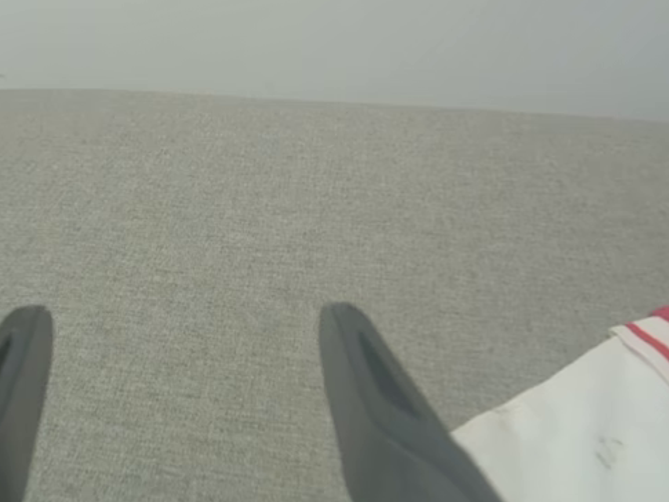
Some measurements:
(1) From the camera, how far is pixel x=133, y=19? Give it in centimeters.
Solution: 61.1 cm
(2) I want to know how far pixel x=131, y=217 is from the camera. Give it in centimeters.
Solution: 30.3 cm
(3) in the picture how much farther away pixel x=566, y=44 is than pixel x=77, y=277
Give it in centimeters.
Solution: 35.3 cm
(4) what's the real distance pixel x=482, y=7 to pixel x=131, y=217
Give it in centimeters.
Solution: 40.9 cm
